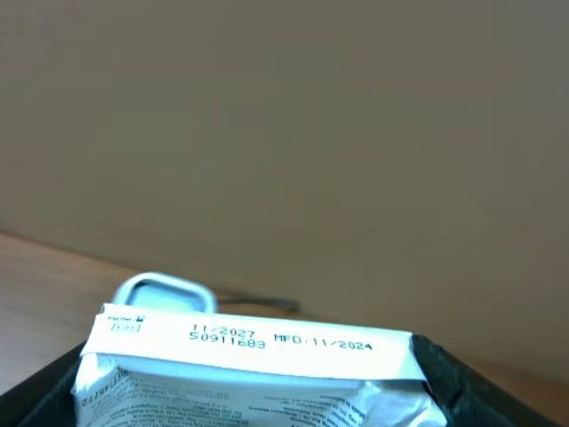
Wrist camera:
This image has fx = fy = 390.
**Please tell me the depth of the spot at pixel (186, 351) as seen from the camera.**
2.6 in

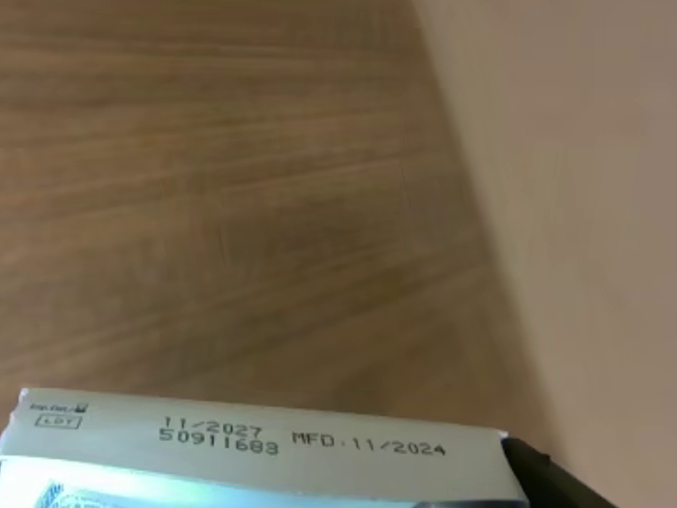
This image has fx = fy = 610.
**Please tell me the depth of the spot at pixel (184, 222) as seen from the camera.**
10.5 in

